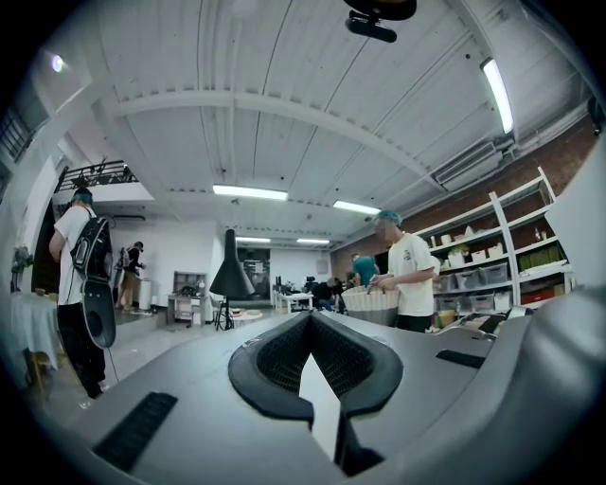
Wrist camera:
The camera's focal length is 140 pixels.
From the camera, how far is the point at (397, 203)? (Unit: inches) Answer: About 129.2 inches from the camera.
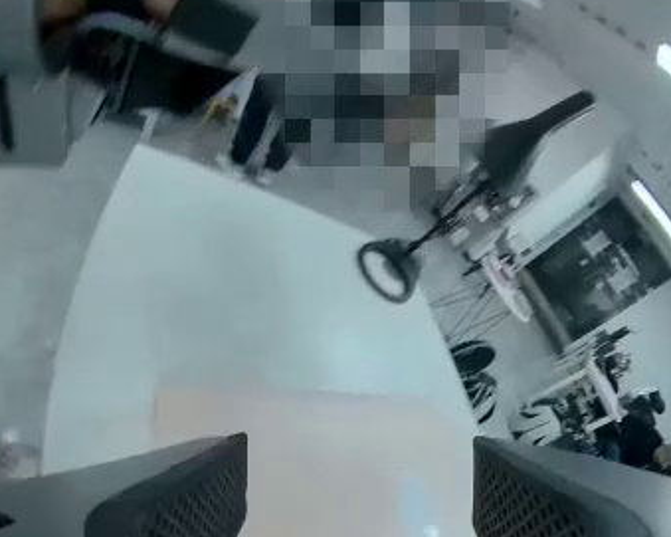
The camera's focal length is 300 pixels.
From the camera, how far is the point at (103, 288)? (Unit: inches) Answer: About 10.1 inches from the camera.
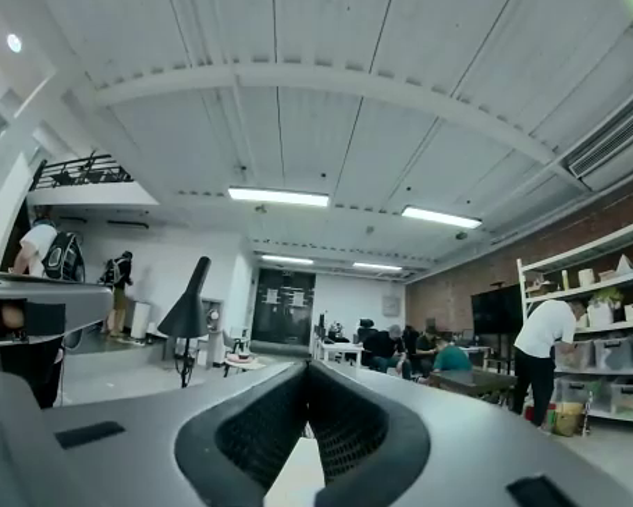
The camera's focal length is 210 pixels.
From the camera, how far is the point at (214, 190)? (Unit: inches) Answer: About 119.8 inches from the camera.
